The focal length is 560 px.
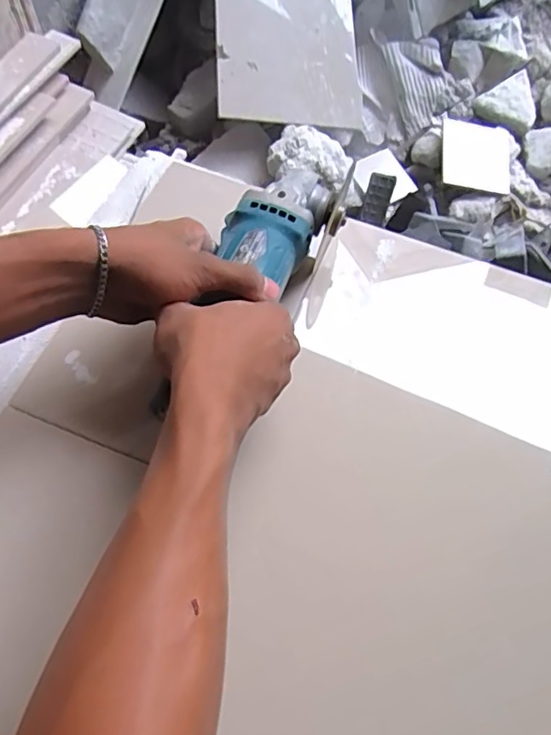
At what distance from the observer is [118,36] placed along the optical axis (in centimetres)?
73.3

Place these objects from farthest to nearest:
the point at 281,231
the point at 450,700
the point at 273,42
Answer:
the point at 273,42, the point at 450,700, the point at 281,231

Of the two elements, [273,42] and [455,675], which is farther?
[273,42]

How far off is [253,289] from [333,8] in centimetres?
52.3

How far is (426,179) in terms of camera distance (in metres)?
0.79

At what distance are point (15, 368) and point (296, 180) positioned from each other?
0.930 feet

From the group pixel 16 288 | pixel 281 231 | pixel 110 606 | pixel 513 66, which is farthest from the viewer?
pixel 513 66

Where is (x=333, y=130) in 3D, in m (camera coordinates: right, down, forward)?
(0.078, -0.320, 0.755)

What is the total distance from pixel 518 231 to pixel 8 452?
620 mm

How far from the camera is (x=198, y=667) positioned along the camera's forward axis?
0.25m

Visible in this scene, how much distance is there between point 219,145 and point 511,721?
737 mm

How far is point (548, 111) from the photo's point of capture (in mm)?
792

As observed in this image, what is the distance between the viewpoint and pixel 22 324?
1.174 feet

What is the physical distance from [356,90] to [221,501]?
65.4 cm

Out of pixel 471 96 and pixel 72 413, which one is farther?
pixel 471 96

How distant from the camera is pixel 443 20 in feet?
2.44

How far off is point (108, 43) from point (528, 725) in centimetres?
89.6

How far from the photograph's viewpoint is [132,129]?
68.3 centimetres

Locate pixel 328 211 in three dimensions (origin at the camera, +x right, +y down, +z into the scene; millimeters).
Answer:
(45, -132, 473)

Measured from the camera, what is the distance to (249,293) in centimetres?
40.4

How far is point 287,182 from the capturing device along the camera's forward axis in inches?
18.40

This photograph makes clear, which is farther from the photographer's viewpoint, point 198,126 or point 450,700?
point 198,126

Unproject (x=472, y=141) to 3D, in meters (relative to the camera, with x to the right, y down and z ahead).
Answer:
(0.267, -0.307, 0.762)
